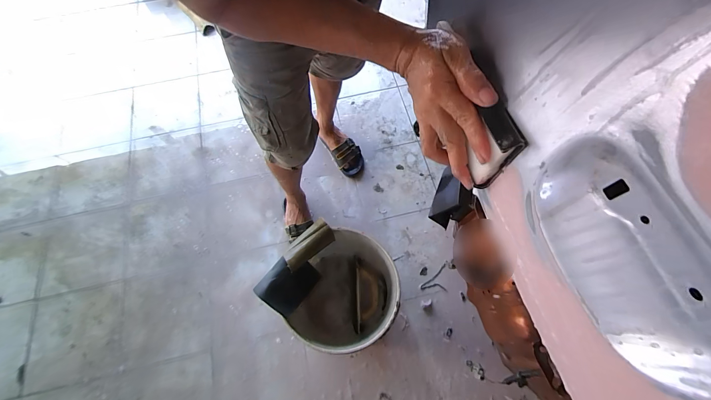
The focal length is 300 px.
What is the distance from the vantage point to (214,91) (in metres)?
1.345

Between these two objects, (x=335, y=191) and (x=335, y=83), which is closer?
(x=335, y=83)

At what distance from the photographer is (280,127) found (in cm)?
64.2

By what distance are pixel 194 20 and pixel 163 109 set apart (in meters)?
0.521

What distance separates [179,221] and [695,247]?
1305mm

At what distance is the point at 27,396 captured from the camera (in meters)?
0.916

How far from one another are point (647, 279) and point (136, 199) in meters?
1.454

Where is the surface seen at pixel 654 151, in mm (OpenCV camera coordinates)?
(185, -30, 184)

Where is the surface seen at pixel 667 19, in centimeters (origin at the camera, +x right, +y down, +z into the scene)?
(18.0, -10.4, 17.2)

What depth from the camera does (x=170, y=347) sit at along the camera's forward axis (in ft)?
3.205

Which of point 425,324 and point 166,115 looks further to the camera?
point 166,115

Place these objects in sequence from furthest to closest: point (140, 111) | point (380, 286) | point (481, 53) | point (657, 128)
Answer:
point (140, 111) > point (380, 286) > point (481, 53) > point (657, 128)

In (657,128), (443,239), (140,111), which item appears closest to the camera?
(657,128)

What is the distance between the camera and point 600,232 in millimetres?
232

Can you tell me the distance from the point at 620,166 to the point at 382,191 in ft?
3.143

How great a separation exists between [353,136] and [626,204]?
3.665ft

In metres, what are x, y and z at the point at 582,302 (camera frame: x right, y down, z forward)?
(0.187, 0.084, 0.246)

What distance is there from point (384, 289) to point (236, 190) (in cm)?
69.5

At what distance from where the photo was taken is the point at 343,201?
1155mm

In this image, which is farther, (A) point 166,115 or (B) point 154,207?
(A) point 166,115

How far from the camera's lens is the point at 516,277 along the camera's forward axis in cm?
32.4

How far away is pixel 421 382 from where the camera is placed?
0.934 m

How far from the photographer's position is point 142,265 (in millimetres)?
1086
